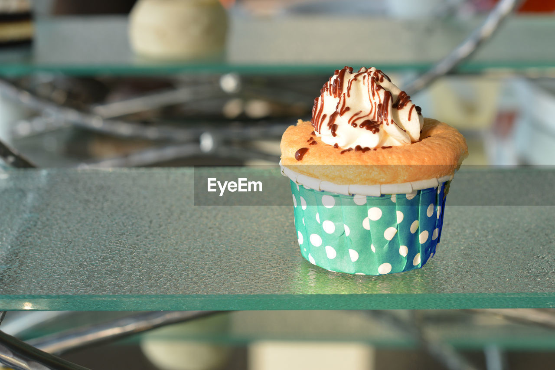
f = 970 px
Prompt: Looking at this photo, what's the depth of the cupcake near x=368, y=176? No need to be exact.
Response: 0.35 m

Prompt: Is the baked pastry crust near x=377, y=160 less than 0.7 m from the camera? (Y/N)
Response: Y

